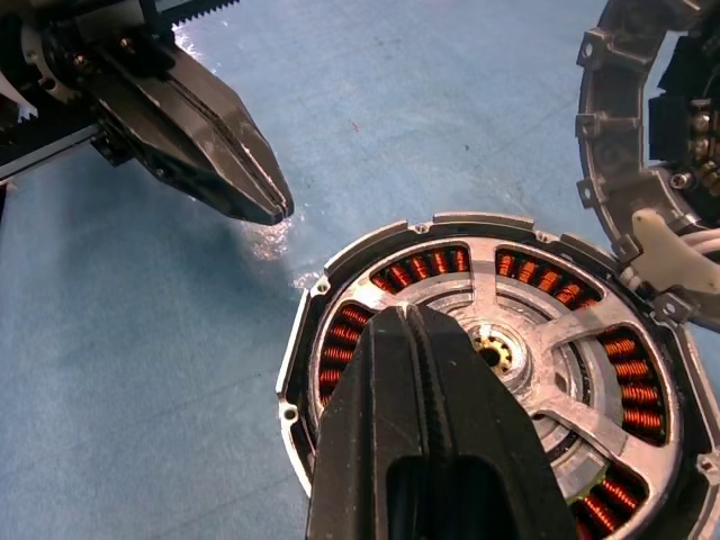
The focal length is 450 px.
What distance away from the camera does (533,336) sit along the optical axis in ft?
0.34

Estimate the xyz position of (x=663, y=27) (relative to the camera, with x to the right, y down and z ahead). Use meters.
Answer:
(0.063, -0.050, 0.091)

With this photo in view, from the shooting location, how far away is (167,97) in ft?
0.40

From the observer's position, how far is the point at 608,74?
0.10m

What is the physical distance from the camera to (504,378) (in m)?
0.10

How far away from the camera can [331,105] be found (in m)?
0.23

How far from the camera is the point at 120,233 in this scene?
18.0 cm

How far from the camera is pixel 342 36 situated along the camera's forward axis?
26.9 centimetres

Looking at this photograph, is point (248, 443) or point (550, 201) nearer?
point (248, 443)

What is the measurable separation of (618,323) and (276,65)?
0.737 feet

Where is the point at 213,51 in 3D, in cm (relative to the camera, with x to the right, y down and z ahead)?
(-8.4, -13.1, 26.6)

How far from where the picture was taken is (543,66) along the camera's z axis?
0.23m

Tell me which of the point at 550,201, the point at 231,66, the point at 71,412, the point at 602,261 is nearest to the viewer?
the point at 602,261

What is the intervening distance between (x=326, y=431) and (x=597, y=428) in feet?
0.19

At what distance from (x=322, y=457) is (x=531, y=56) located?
248 mm

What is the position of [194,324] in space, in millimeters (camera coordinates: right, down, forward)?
(-54, 18, 153)

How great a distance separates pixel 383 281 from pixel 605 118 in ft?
0.21

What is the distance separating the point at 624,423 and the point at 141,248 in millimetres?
166

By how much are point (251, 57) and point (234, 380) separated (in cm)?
20.1

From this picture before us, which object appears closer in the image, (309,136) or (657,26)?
(657,26)

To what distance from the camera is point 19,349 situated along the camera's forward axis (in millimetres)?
150

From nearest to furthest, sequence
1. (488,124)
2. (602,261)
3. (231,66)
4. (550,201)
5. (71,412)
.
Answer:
1. (602,261)
2. (71,412)
3. (550,201)
4. (488,124)
5. (231,66)
